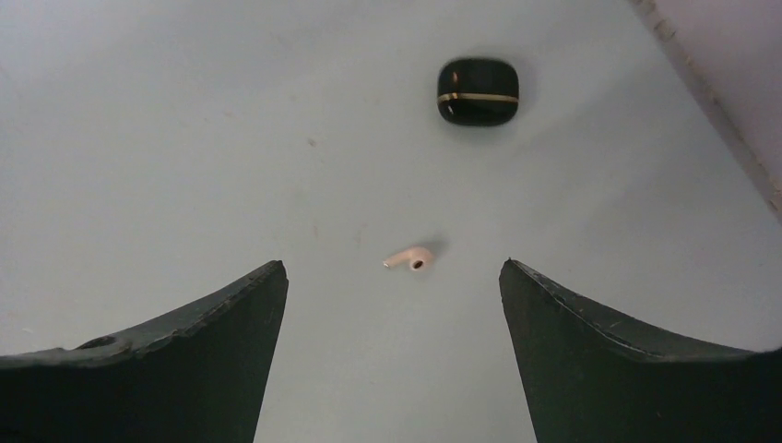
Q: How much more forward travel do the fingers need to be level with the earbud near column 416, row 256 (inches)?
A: Around 2.5 in forward.
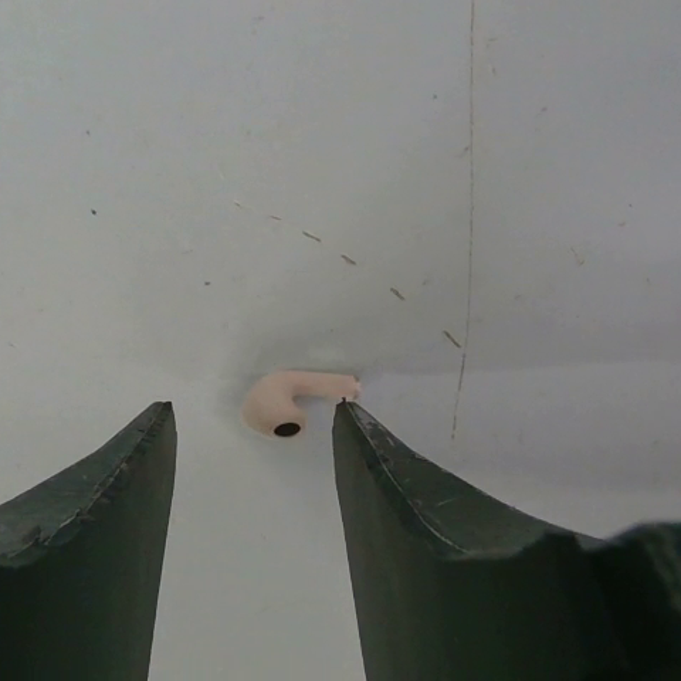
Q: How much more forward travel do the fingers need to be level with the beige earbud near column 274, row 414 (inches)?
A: Around 0.3 in forward.
